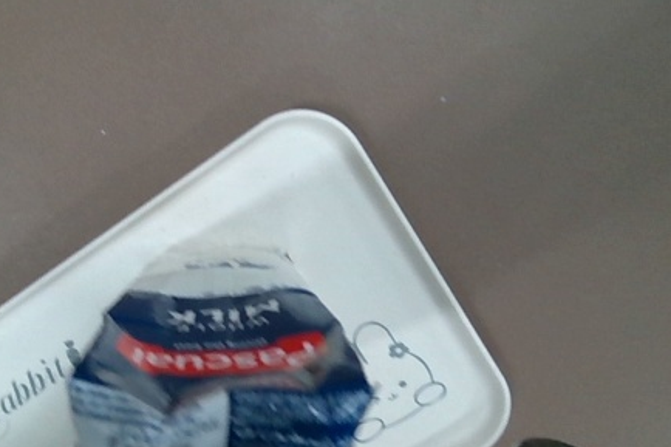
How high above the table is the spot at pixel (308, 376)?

It's 16.9 centimetres up.

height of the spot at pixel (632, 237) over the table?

Its height is 0.0 centimetres.

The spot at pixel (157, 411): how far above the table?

Its height is 18.3 centimetres.

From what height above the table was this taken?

The camera is at 31.5 centimetres.

